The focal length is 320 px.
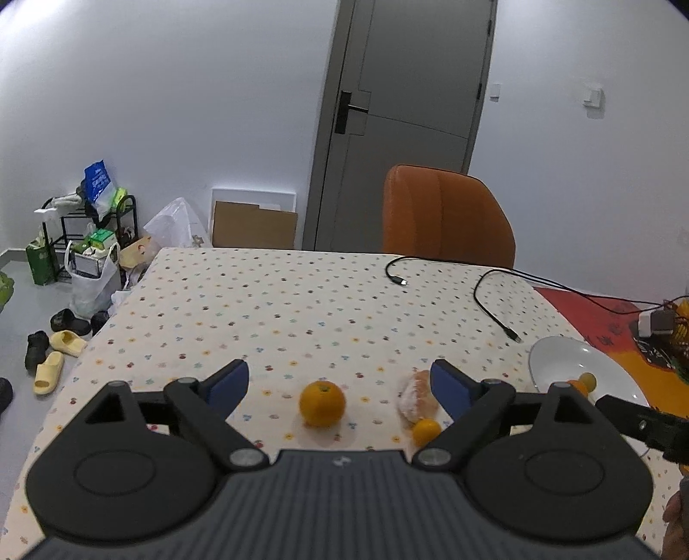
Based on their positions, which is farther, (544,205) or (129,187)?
(129,187)

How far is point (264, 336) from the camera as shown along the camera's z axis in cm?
34.1

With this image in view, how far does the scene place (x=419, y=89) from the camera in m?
1.444

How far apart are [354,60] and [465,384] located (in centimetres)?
170.2

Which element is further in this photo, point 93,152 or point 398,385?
point 93,152

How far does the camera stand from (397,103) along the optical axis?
1.473 m

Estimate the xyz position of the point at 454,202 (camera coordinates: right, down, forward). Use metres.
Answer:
(0.292, -0.220, 0.768)

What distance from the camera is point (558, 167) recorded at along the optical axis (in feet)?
3.340

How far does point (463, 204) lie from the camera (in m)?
0.775

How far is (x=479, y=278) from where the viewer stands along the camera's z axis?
1.869ft

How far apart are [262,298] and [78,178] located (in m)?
1.851

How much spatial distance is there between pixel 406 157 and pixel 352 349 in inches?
60.79

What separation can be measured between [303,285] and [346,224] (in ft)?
4.518

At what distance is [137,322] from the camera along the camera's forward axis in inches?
12.32

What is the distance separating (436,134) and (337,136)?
55.6 cm

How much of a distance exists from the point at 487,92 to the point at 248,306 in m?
1.815

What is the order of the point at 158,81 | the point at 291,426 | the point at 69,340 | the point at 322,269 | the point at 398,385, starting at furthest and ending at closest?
the point at 158,81 → the point at 69,340 → the point at 322,269 → the point at 398,385 → the point at 291,426

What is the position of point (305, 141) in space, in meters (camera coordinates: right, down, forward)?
(-0.185, -0.754, 1.534)

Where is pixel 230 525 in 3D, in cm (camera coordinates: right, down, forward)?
(-1.8, 3.8, 3.9)

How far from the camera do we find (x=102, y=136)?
4.161 ft

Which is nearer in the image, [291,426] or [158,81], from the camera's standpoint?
[291,426]

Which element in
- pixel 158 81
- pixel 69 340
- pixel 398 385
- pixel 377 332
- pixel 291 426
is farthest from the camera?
pixel 158 81

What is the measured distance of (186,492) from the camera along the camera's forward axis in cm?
4.5
